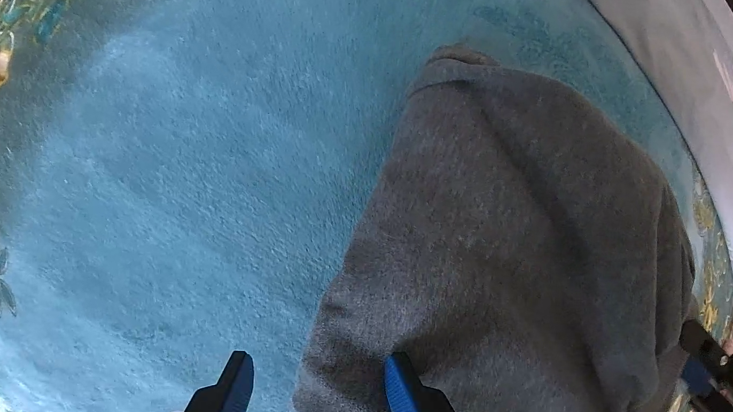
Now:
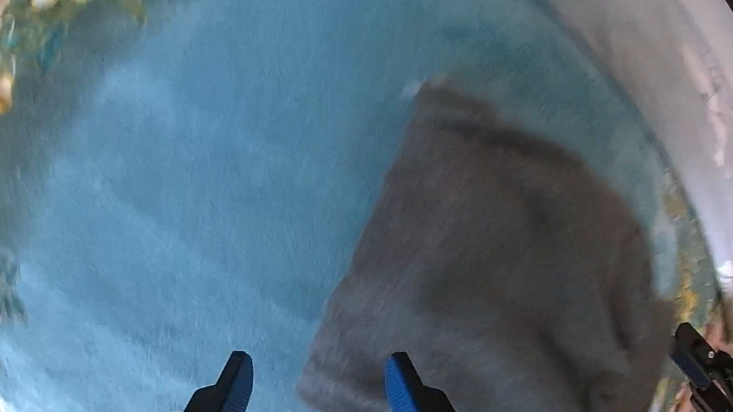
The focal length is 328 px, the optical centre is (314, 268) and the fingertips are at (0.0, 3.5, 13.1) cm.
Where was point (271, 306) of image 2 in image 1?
[278, 308]
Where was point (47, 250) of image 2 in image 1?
[37, 237]
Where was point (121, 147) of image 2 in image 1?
[118, 125]
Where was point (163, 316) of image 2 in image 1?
[159, 312]
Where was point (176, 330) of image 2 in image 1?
[172, 328]
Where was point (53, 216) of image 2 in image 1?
[44, 200]
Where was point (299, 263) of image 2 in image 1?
[310, 259]
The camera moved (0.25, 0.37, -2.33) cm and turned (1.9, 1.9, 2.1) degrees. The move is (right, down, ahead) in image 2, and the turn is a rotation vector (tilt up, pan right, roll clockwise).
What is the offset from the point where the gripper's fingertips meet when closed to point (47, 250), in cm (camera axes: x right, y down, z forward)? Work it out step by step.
In image 1: (37, 237)
Lens distortion: too large to triangulate
Depth ~ 17.2 cm
Right of the camera ~ -18.7 cm
Down from the camera ~ -1.3 cm
Offset = (right, down, depth) - fingertips = (-18.7, -1.3, 17.2) - (0.0, 3.5, 13.1) = (-18.7, -4.8, 4.1) cm
Would the fingertips close on that exact spot? no
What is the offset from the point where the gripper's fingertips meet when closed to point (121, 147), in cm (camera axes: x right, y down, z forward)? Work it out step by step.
In image 1: (118, 125)
Lens distortion: too large to triangulate
Depth ~ 17.1 cm
Right of the camera ~ -12.2 cm
Down from the camera ~ -7.7 cm
Offset = (right, down, depth) - fingertips = (-12.2, -7.7, 17.1) - (0.0, 3.5, 13.1) = (-12.2, -11.2, 4.0) cm
Would the fingertips close on that exact spot? no
